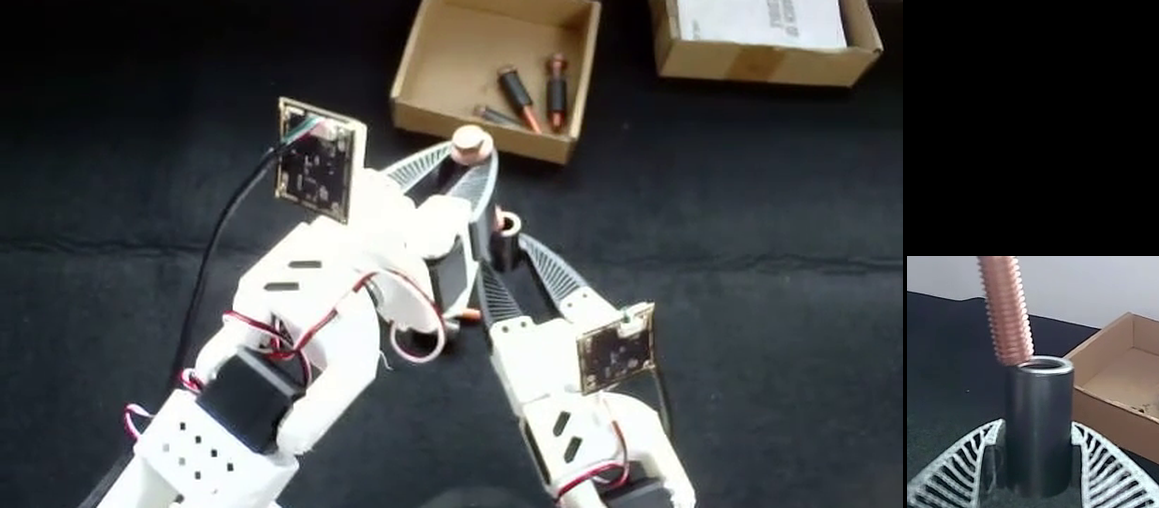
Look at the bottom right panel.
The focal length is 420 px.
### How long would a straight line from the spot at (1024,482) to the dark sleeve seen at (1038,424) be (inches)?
0.7

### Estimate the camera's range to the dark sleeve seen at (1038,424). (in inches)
4.5

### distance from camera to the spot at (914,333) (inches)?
19.5

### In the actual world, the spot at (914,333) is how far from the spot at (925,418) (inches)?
6.5

